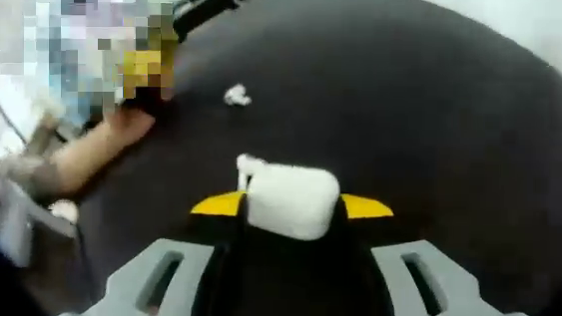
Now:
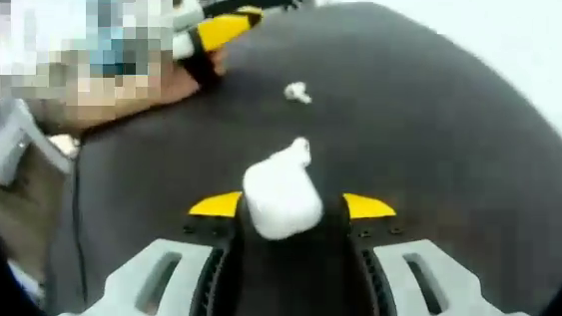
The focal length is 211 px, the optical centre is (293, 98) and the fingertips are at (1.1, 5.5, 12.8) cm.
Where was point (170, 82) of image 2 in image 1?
[126, 124]
